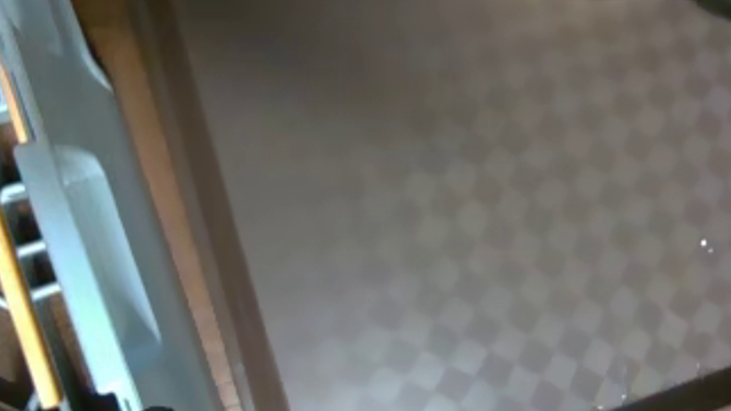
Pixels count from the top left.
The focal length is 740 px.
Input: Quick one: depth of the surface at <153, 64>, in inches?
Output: 11.2 in
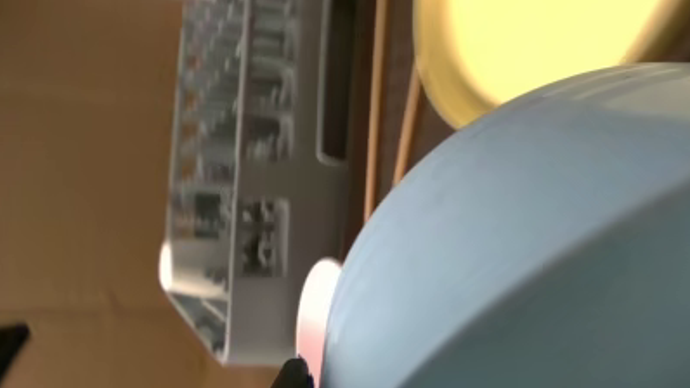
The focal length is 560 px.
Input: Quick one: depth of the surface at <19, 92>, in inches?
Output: 37.6 in
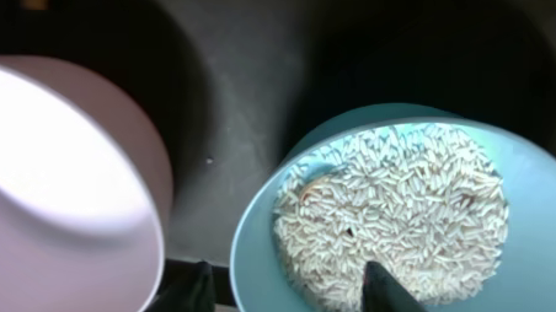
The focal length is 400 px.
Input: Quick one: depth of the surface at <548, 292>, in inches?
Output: 6.1 in
